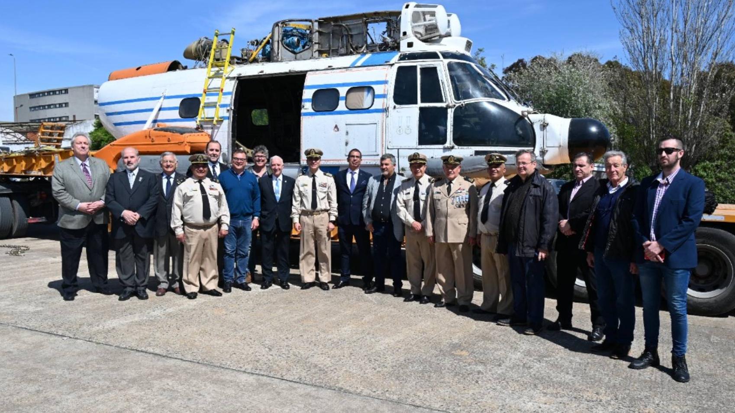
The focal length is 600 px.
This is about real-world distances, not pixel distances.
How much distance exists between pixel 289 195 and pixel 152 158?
320 centimetres

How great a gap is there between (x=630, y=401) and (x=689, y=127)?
16913 millimetres

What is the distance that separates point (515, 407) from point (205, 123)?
7.51 metres

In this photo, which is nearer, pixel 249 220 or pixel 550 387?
pixel 550 387

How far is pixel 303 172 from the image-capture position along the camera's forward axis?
848 cm

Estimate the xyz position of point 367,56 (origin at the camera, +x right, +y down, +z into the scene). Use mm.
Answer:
(-3, -2295, 9188)

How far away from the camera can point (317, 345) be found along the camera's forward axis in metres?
5.33

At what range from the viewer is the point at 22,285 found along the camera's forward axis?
782cm

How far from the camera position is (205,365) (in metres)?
4.79

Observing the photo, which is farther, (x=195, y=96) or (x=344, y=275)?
(x=195, y=96)

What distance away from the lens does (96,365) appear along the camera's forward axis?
4.77 metres

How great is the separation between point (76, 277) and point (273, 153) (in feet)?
15.8

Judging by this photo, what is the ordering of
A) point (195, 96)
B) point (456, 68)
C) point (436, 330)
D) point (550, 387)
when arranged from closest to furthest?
point (550, 387) → point (436, 330) → point (456, 68) → point (195, 96)

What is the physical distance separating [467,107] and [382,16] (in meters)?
2.83

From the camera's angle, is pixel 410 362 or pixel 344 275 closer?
pixel 410 362

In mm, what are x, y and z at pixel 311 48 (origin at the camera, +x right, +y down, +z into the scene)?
(-951, -2709, 10312)

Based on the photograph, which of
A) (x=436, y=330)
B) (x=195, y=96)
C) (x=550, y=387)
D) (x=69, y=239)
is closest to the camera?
(x=550, y=387)

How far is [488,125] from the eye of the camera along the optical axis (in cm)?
823

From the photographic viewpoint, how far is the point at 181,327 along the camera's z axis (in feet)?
19.3

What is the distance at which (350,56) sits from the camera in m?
9.36

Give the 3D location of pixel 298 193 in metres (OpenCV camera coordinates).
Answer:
(-0.88, -0.16, 7.64)

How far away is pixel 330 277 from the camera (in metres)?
7.90

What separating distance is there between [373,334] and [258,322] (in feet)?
3.95
